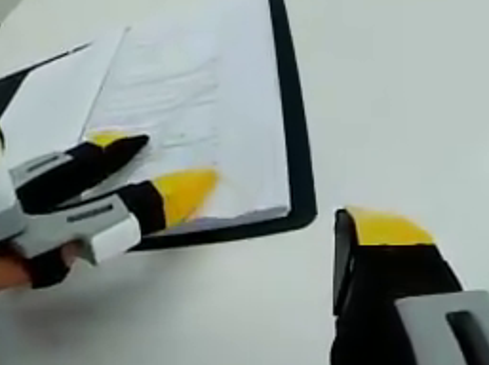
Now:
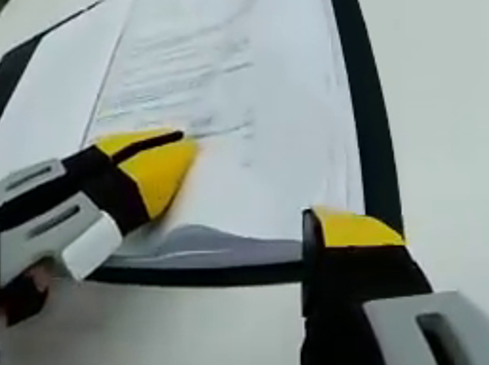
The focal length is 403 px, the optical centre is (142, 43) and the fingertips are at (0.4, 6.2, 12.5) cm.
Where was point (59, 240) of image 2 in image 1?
[93, 226]
